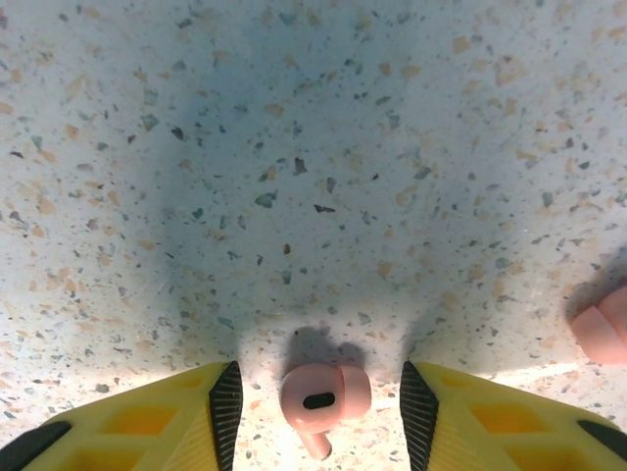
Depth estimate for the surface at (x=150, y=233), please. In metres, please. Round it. 0.08 metres
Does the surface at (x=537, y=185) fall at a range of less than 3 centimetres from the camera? no
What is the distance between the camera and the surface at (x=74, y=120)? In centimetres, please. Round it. 7 centimetres
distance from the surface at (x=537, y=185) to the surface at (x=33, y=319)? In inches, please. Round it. 5 inches
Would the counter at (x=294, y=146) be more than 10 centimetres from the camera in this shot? no
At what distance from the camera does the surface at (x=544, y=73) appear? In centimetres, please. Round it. 7 centimetres
